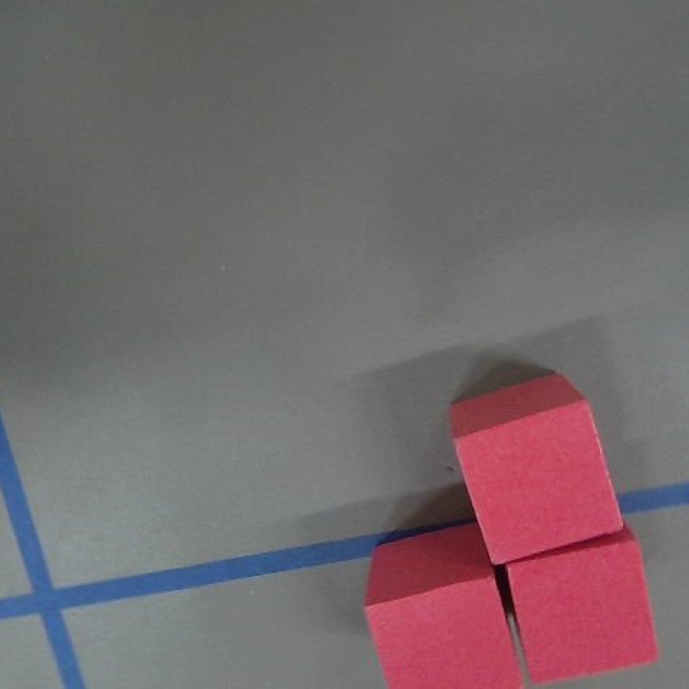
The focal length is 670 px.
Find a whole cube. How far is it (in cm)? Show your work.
Position in the image: (435, 609)
Edges: (374, 635), (501, 603)
Size in the image = sqrt((501 - 374)^2 + (635 - 603)^2) = 131 px
Actual size ≈ 4.9 cm
Distance from the camera = focal length * actual size / size in the image = 670 * 4.9 / 131 = 25.1 cm
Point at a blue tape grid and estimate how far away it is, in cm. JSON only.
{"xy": [46, 602], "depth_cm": 30.7}
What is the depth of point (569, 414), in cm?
23.7
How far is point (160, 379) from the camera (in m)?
0.292
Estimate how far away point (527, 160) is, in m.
0.272
